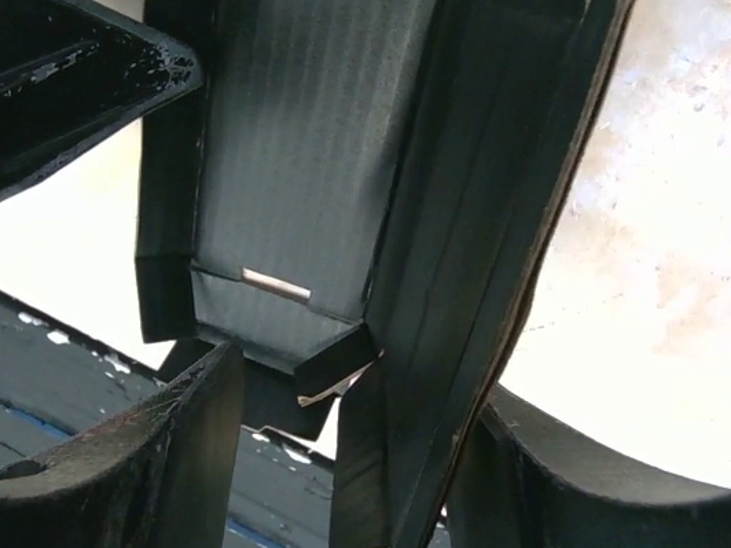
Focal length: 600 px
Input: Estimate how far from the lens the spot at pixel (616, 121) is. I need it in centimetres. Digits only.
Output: 18.0
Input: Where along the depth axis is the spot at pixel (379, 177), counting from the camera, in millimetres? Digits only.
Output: 206
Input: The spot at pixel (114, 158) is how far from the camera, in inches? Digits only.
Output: 9.1
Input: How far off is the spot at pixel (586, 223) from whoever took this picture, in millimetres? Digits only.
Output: 196
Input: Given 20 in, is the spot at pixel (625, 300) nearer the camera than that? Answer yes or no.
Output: Yes
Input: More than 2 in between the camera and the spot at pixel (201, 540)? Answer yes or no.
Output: Yes
